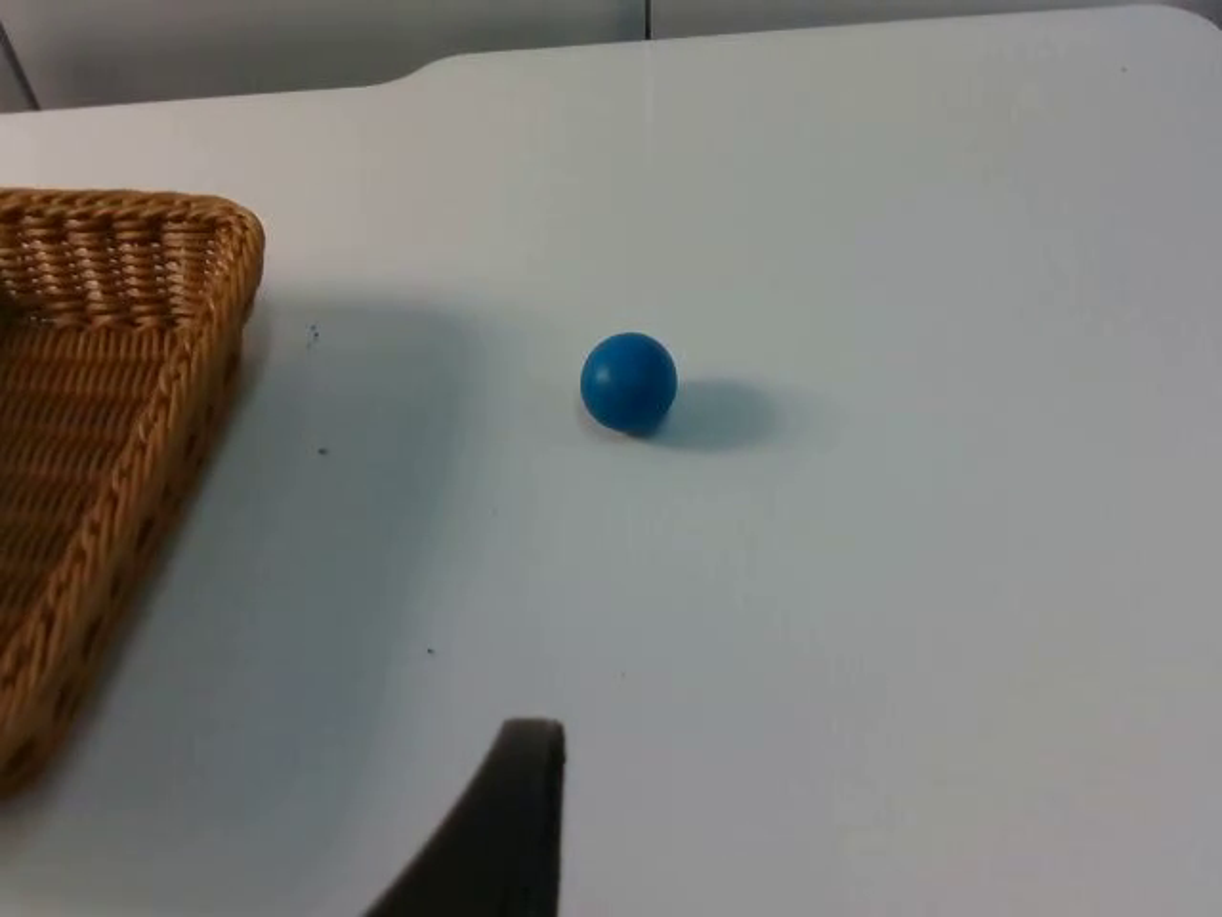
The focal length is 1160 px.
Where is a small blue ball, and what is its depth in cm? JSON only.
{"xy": [629, 379], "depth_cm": 50.2}
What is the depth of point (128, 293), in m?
0.56
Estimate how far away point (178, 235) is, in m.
0.54
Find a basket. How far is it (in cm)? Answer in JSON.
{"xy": [115, 344], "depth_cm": 56.0}
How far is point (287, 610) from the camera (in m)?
0.47
